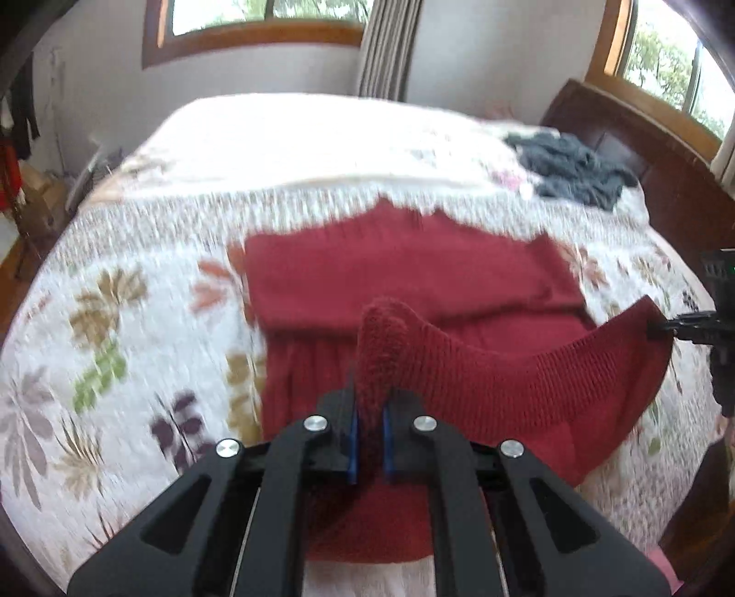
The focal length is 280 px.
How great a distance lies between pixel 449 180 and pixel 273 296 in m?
0.52

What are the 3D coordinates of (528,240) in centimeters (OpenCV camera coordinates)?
(31.1, -12.0, 48.5)

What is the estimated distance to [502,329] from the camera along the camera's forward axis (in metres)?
0.31

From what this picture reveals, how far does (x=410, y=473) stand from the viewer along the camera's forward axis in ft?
0.21

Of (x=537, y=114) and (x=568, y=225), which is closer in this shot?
(x=568, y=225)

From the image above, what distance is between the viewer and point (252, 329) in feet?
0.85

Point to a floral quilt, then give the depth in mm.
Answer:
(138, 321), 227 mm

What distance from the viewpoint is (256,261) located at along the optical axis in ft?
1.02

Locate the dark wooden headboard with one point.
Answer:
(643, 137)

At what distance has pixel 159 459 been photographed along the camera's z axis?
15.2cm

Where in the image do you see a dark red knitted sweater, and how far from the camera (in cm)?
(414, 276), 34.5 cm

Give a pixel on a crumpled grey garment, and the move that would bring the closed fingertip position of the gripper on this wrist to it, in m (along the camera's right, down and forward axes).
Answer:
[569,170], offset (0.729, -0.513, 0.623)

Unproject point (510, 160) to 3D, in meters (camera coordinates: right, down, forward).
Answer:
(0.502, -0.506, 0.825)

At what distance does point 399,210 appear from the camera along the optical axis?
44.7cm

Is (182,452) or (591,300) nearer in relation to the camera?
(182,452)

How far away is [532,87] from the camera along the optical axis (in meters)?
1.34

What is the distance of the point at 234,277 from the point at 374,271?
0.550ft

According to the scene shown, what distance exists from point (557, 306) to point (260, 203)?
0.50 meters

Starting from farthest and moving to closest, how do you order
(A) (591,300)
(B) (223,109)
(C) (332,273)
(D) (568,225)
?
(B) (223,109), (D) (568,225), (A) (591,300), (C) (332,273)

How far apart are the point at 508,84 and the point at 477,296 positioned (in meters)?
2.09

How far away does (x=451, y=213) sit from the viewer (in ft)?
1.67
